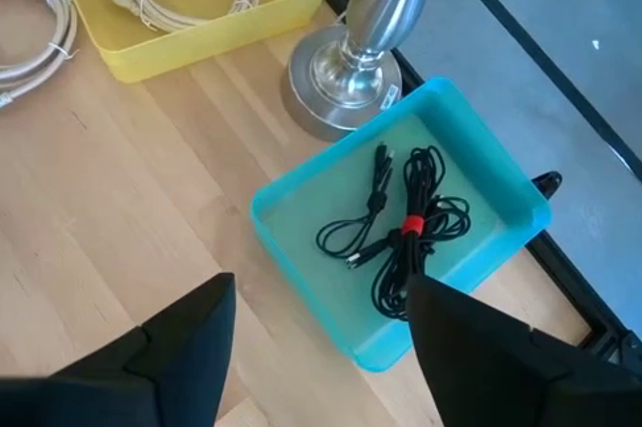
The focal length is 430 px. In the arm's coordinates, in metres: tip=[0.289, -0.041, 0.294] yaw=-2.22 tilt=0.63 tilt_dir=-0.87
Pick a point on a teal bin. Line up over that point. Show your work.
Teal bin: pixel (318, 195)
Spot straight below the gripper: (244, 321)
Error right in the picture ~ 0.073 m
Error up in the picture ~ 0.129 m
Picture right, in the arm's axes = (cos(yaw), sin(yaw)) = (cos(-2.22), sin(-2.22)) = (-0.605, -0.797)
Picture up, in the arm's axes = (-sin(yaw), cos(yaw)) = (0.797, -0.605)
Move = error right * picture right + error up * picture up = 0.073 * (-0.605, -0.797) + 0.129 * (0.797, -0.605) = (0.059, -0.136) m
New position = tip + move = (0.289, -0.041) + (0.059, -0.136) = (0.348, -0.177) m
Distance to move = sqrt(0.059**2 + (-0.136)**2) = 0.148 m
Already lined up (within 0.02 m)? 0.148 >= 0.02, so no
